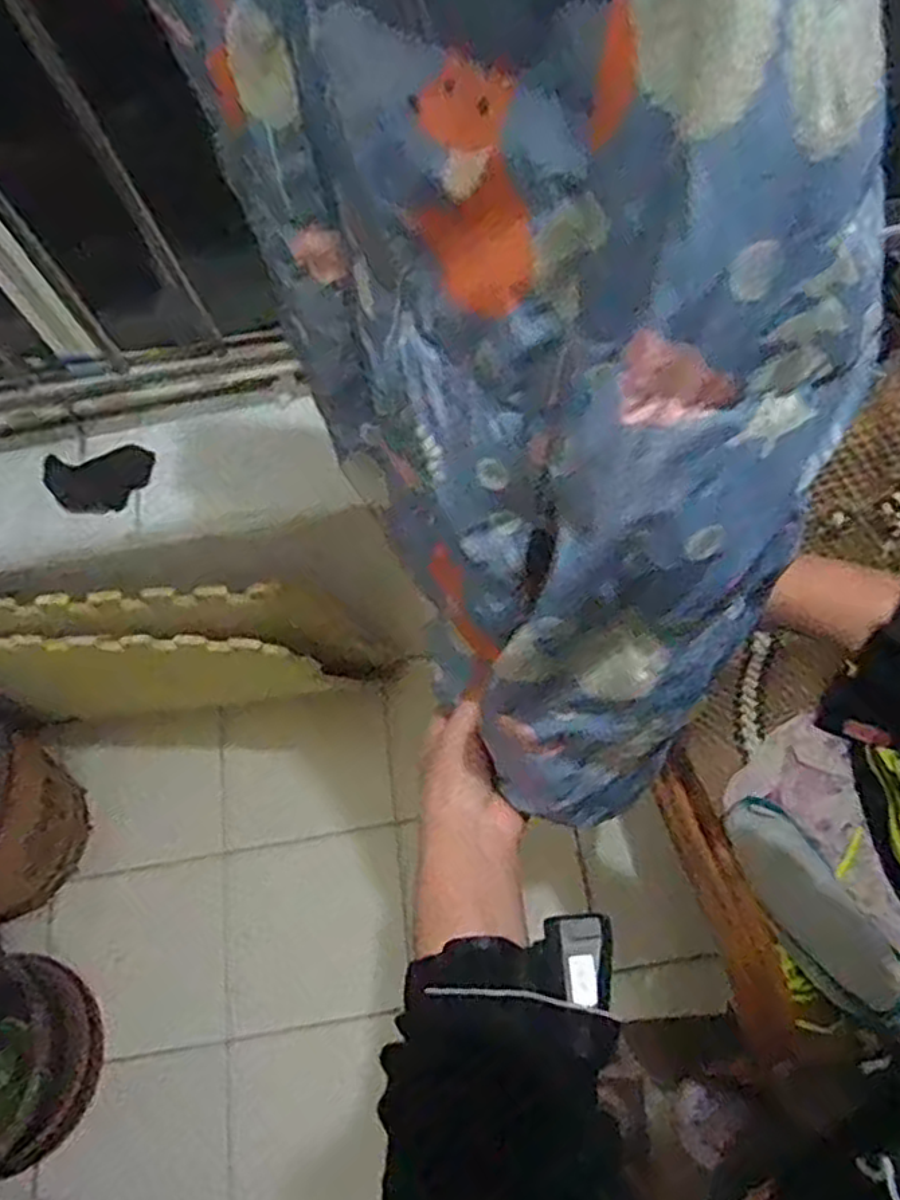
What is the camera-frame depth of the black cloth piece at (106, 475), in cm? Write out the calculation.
Edges: (42, 482), (154, 469)
Actual size parallel to the image plane ≈ 15.8 cm
Apparent size = √((154 − 42)² + (482 − 469)²) = 113 px
Focal length ≈ 850 px
Depth = focal length × actual size ÷ apparent size = 850 × 15.8 ÷ 113 = 118.8 cm
